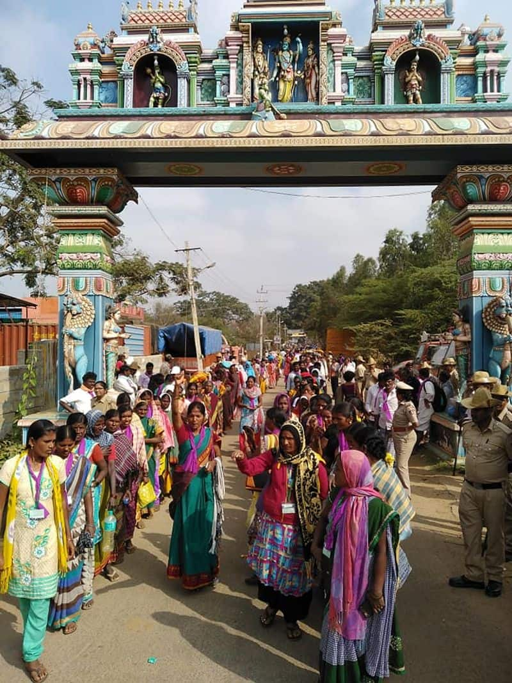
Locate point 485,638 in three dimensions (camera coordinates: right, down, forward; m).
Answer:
(1.46, 1.89, 3.27)

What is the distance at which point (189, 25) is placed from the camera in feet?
31.3

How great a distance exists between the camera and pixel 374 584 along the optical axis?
2445 millimetres

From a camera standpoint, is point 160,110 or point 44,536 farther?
point 160,110

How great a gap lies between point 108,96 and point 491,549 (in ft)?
30.9

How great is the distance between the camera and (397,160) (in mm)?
7176

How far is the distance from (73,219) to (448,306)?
57.1ft

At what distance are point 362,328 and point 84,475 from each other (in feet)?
73.3

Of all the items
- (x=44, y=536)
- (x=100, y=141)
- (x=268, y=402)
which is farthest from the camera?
(x=268, y=402)

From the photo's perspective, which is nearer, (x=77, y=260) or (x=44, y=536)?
(x=44, y=536)

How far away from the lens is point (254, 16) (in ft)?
29.3

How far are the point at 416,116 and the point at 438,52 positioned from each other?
261 centimetres

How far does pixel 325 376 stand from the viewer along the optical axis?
42.8 feet

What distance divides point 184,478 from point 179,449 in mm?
218

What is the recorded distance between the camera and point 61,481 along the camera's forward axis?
298cm

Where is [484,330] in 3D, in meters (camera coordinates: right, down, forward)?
(3.15, -0.15, 7.09)

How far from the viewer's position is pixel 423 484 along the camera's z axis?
6742mm

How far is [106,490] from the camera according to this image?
13.0 ft

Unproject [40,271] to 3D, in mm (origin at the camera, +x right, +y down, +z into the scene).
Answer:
(-5914, -1933, 14133)

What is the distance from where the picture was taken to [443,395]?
768 cm

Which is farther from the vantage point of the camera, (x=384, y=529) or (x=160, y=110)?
(x=160, y=110)

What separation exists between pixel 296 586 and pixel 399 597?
43.6 inches

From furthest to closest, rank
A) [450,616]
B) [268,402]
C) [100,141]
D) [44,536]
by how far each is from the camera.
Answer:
[268,402] → [100,141] → [450,616] → [44,536]
